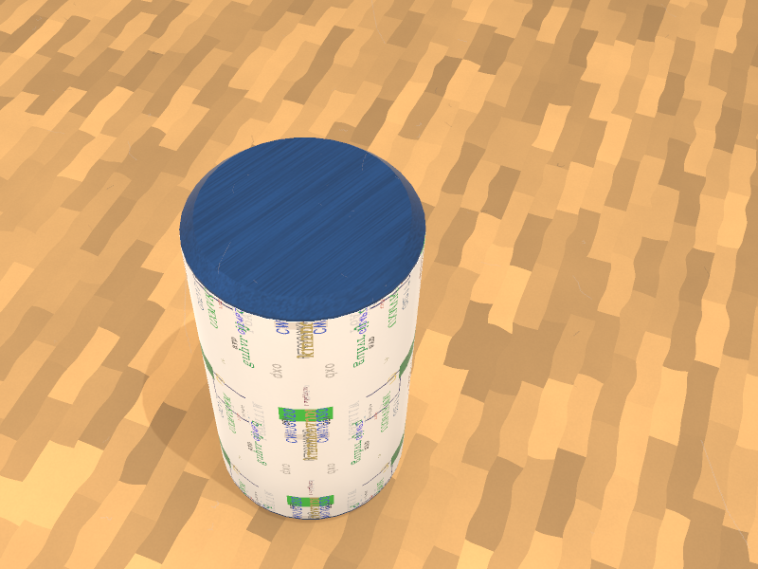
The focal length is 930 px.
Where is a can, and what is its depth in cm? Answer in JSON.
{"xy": [306, 318], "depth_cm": 22.9}
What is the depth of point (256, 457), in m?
0.291
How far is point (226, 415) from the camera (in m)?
0.284
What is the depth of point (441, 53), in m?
0.489
